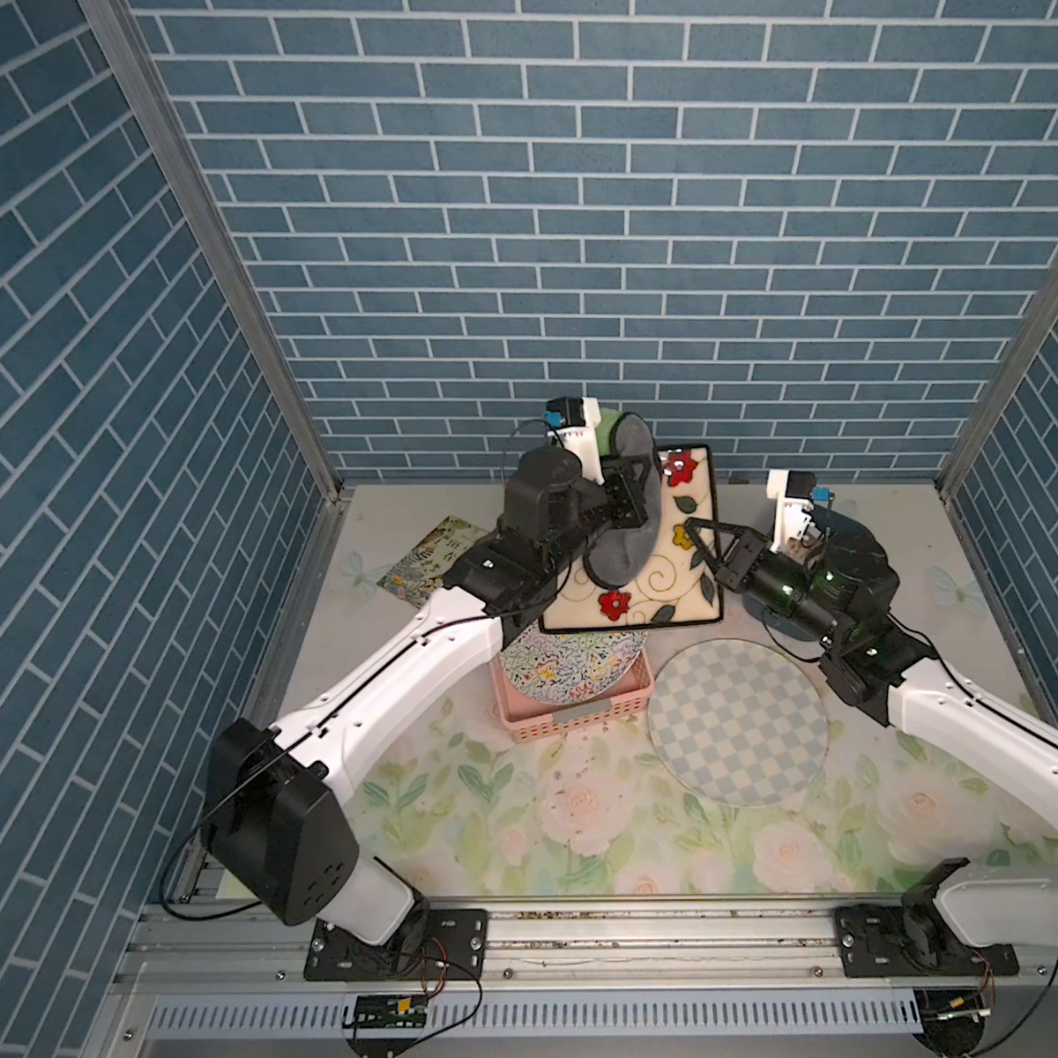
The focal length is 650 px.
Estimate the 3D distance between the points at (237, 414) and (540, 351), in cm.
46.9
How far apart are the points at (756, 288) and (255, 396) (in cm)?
79.4
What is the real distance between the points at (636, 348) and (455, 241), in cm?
31.1
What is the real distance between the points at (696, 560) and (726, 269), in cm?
47.8
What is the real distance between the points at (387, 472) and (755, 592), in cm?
84.1
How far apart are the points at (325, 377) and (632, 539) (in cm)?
68.0
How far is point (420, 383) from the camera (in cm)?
109.3
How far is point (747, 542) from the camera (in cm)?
68.2
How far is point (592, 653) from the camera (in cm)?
94.0
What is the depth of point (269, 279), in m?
0.958
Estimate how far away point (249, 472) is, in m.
1.006
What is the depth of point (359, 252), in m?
0.926
